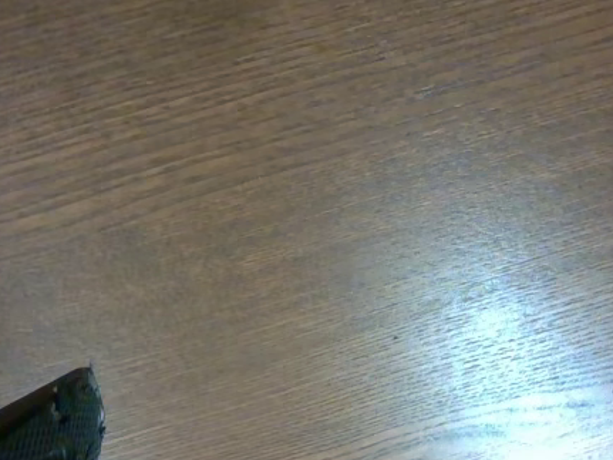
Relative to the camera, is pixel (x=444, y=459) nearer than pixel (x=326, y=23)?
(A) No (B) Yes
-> (A)
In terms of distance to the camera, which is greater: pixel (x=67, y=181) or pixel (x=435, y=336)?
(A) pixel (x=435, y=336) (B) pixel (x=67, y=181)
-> (A)
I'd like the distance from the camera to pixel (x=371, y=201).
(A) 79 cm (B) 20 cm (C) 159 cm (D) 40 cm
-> (B)
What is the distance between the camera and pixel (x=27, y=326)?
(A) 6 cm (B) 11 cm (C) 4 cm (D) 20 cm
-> (D)
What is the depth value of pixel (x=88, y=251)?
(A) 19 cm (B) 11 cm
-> (A)
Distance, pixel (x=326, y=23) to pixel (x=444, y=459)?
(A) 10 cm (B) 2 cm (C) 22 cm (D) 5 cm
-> (C)
